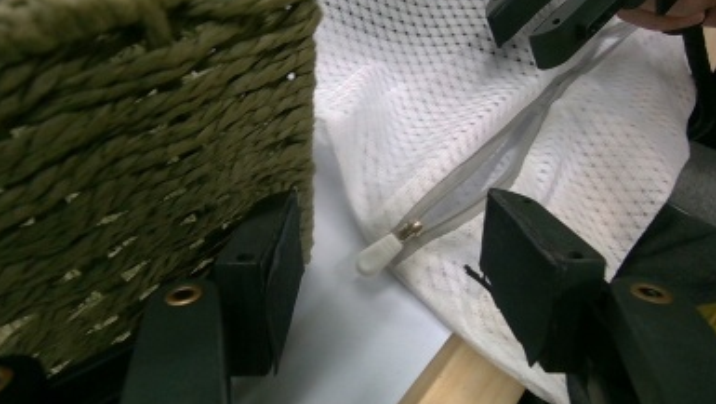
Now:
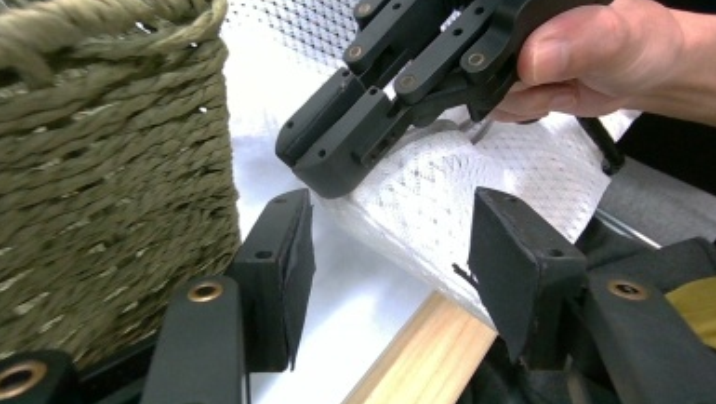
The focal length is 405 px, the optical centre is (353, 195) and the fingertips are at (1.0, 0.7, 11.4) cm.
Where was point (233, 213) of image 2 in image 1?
[309, 187]
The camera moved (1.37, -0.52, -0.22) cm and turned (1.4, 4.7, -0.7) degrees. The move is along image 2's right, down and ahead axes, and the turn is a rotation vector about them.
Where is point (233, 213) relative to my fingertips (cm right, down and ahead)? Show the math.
Same point in image 1: (309, 187)
Lens distortion: small
Corrected for the turn = (309, 187) rotated by (-1.4, -4.7, 0.7) degrees = (275, 196)
Disparity in x = 275 − 233 = 42 px
Pixels from centre = 275 − 353 = -78 px
Depth = (focal length × move right − pixels from centre × move ahead) / disparity = (405 × 1.37 − (-78) × (-0.22)) / 42 = (554.85 − 17.16) / 42 = 537.69 / 42 = 12.8 cm
Right of the camera = (x − centre x) × depth / focal length = (233 − 353) × 12.8 / 405 = -3.8 cm
Down from the camera = (y − centre y) × depth / focal length = (213 − 195) × 12.8 / 405 = 0.6 cm
Offset = (right, down, depth) − fingertips = (-3.8, 0.6, 12.8) − (1.0, 0.7, 11.4) = (-4.8, -0.1, 1.4) cm
Between the fingers? maybe
